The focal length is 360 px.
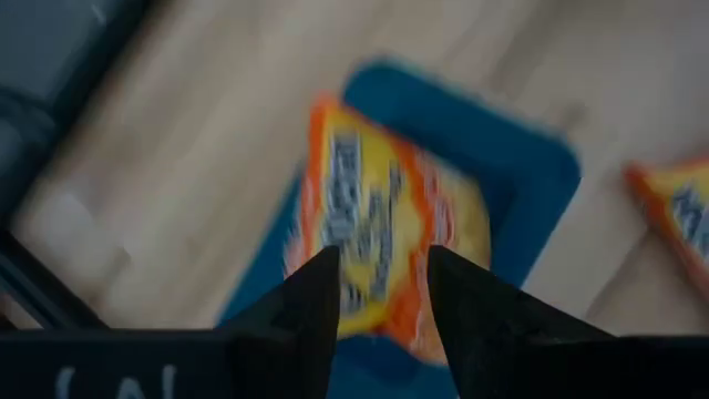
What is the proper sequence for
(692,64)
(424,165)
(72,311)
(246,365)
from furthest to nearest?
(72,311) → (692,64) → (424,165) → (246,365)

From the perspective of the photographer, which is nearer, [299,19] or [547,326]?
[547,326]

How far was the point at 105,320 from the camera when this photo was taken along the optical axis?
0.26m

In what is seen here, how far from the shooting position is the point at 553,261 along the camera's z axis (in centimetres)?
21.8

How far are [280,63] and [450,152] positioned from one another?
14.1cm

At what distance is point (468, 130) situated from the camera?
0.595 feet

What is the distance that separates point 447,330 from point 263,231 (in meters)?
0.18

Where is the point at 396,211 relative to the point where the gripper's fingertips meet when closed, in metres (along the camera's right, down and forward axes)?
(0.006, -0.016, 0.042)

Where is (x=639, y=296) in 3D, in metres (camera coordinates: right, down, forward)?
(0.167, 0.055, 0.209)

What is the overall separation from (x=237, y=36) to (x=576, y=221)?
0.26 meters

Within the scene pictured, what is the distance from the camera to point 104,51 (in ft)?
0.90

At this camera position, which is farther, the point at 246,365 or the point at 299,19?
the point at 299,19

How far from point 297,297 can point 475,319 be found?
3.7cm

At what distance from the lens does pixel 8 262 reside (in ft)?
0.86

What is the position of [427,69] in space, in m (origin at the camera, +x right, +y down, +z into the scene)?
(0.046, -0.088, 0.235)

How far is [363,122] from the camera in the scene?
0.16m

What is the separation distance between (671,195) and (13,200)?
443mm

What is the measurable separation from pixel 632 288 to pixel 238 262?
24.8 cm

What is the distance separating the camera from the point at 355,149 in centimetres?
15.4

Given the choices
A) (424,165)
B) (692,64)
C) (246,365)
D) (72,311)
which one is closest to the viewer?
(246,365)

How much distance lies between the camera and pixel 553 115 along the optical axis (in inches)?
8.75

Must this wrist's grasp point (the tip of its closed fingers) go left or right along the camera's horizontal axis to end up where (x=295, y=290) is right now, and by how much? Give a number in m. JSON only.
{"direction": "left", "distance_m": 0.023}

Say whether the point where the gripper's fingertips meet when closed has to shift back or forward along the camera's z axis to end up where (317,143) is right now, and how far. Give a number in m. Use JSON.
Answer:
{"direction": "forward", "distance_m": 0.045}

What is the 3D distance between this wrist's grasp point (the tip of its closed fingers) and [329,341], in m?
0.03

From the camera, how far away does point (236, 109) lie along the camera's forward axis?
0.836 ft

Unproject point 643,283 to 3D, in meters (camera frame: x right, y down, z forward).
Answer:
(0.169, 0.047, 0.209)
